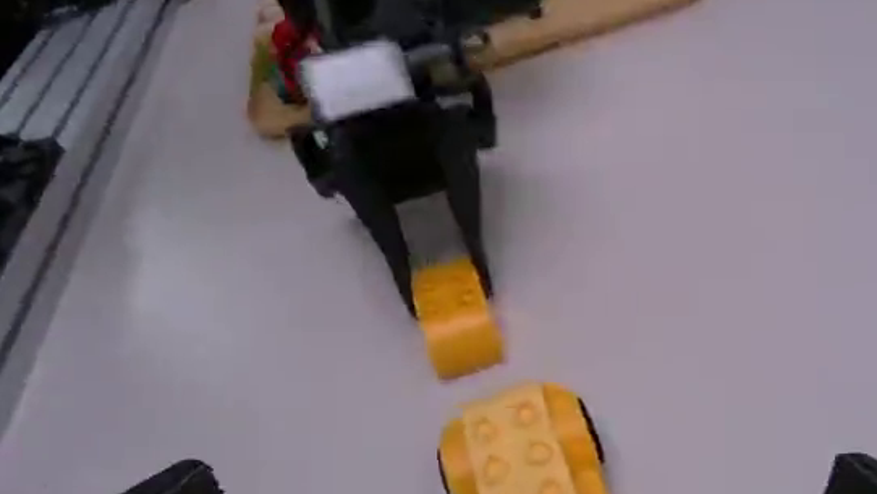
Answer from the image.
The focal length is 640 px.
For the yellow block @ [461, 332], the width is 3 cm.
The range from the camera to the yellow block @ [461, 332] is 29 cm.
